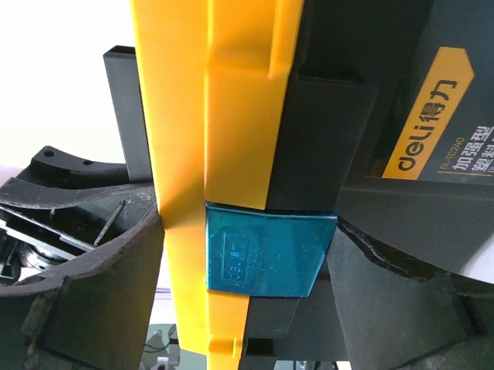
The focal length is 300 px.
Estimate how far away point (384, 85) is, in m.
0.10
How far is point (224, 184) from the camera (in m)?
0.12
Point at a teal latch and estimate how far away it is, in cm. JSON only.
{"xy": [262, 254], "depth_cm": 13.7}
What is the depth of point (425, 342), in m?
0.07
